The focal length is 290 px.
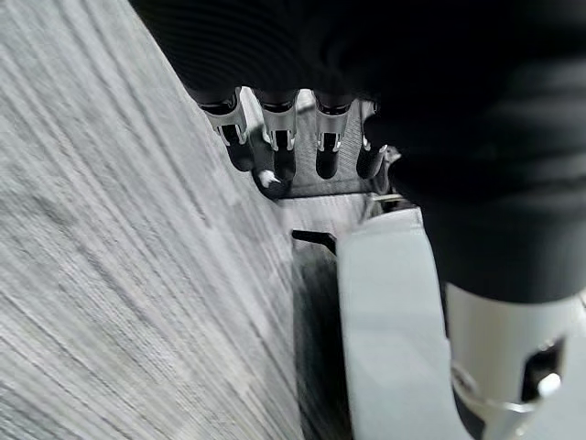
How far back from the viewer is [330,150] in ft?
0.586

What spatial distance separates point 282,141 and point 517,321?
0.144 metres

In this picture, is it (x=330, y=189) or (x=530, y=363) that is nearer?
(x=530, y=363)

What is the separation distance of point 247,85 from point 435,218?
0.068m

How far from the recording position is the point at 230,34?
6.9cm

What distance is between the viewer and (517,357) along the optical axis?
0.064m

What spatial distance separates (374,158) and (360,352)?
0.480 meters

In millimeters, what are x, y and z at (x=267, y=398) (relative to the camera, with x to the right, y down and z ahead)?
(-64, 329, 587)

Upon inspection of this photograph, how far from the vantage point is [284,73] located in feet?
0.261

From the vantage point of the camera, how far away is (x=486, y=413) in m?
0.075

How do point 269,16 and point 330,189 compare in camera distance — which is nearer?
point 269,16

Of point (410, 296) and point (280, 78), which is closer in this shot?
point (280, 78)

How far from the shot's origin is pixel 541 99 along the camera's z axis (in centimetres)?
4.4

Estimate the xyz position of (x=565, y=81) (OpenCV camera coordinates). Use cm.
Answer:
(4.0, -2.3, 4.3)

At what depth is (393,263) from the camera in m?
0.563

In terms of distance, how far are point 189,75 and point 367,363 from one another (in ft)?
1.861

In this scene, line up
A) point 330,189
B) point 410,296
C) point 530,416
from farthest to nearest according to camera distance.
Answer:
point 330,189 → point 410,296 → point 530,416

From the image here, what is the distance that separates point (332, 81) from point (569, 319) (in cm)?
7.8

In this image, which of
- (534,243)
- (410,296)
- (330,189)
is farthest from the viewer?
(330,189)

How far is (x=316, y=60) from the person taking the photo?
68 mm

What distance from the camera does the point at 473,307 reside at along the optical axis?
0.214ft

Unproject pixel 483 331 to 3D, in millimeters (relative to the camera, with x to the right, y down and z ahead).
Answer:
(42, 22, 66)

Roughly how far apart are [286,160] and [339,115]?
4.9 centimetres
